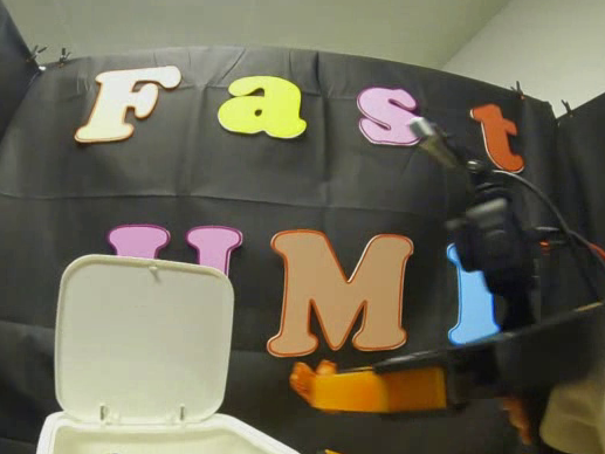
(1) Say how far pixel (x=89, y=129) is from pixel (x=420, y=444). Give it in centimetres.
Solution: about 119 cm
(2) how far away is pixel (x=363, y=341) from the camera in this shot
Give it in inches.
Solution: about 29 in
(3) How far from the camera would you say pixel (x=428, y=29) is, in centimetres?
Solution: about 195 cm
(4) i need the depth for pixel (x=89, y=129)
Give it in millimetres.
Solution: about 807 mm
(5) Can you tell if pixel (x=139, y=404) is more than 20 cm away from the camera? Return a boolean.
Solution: true
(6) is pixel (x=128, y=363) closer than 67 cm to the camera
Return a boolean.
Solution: true
